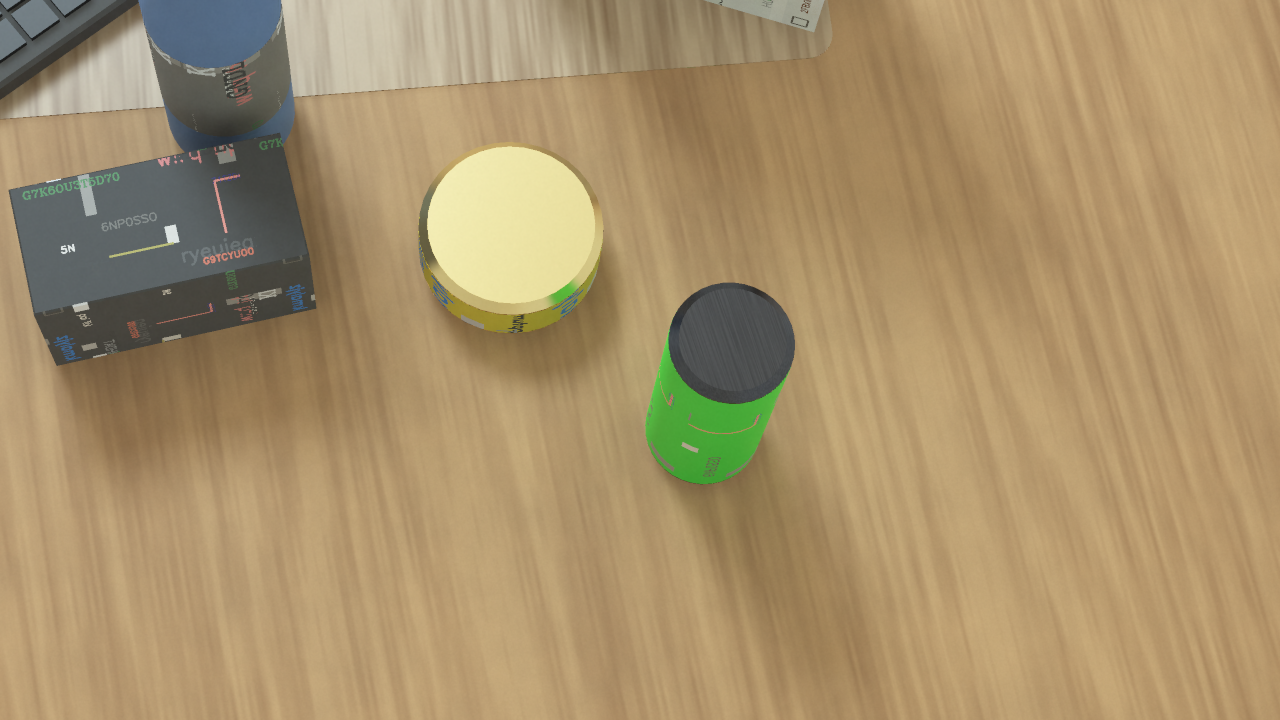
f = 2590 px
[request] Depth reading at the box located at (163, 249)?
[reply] From where the picture was taken, the box located at (163, 249) is about 1.134 m away.
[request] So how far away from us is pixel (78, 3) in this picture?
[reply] From the viewpoint of this photo, pixel (78, 3) is 1.225 m away.
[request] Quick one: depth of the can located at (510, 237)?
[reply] The can located at (510, 237) sits 1.187 m from the camera.
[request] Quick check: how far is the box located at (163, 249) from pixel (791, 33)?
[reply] Straight-line distance, the box located at (163, 249) to pixel (791, 33): 0.332 m.
